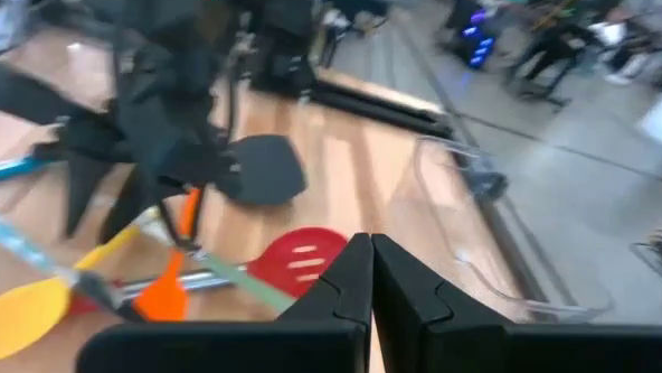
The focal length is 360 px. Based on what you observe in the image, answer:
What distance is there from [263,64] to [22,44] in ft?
1.104

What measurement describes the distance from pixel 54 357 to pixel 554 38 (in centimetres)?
487.8

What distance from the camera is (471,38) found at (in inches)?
175.08

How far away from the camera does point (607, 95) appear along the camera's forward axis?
4.911m

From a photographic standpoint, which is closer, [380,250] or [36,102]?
[380,250]

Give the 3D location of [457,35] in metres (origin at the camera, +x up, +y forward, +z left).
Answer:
(1.932, 4.592, -1.625)

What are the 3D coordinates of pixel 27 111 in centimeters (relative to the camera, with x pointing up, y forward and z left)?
(4.5, 21.9, 18.2)

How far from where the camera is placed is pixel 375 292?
86 millimetres

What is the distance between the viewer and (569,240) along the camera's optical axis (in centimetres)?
232.6

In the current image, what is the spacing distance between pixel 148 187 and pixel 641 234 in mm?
3515

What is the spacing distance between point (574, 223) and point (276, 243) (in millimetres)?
2778

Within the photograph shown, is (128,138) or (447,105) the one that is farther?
(447,105)

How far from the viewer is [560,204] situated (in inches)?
104.26

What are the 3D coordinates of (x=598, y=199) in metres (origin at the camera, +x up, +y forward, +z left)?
(-0.111, 2.925, -2.205)

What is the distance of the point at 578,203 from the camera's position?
2.768 metres

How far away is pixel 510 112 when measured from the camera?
374.9cm

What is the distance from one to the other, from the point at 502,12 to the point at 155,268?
4945mm

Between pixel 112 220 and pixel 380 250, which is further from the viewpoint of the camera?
pixel 112 220

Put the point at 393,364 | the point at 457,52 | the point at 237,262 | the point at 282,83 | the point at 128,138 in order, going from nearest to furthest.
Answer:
the point at 393,364 < the point at 128,138 < the point at 237,262 < the point at 282,83 < the point at 457,52

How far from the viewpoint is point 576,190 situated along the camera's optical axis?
9.543 feet

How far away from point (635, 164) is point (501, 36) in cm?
209.7

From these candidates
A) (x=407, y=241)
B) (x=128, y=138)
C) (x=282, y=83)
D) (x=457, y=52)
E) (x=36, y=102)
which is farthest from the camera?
(x=457, y=52)

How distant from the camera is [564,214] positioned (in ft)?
8.372
